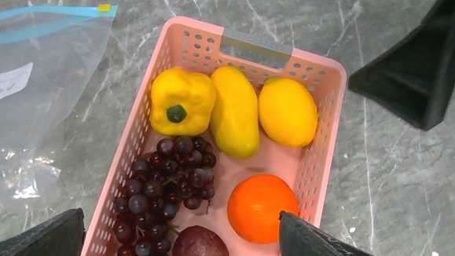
- How wide does the hand have to open to take the yellow pepper? In mm, please.
= 67
